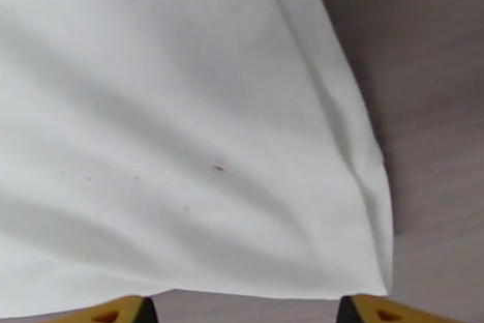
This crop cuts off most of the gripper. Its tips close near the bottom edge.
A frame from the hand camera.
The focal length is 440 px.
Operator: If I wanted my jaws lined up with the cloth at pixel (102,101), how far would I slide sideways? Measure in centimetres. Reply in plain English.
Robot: The horizontal offset in the image from the tool tip to the cloth at pixel (102,101) is 6.2 cm to the left.
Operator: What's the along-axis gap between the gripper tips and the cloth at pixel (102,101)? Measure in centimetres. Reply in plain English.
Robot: The approach depth from the fingertips to the cloth at pixel (102,101) is about 8.8 cm.
